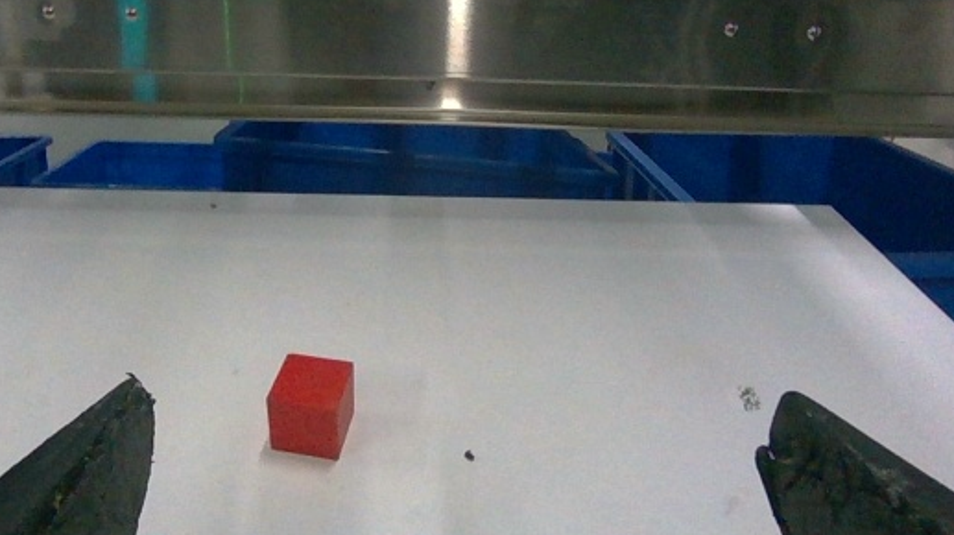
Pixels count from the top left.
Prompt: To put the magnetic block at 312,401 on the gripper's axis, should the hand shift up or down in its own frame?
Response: It's down in the gripper's frame.

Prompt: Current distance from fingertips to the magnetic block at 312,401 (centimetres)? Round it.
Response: 26 centimetres away.

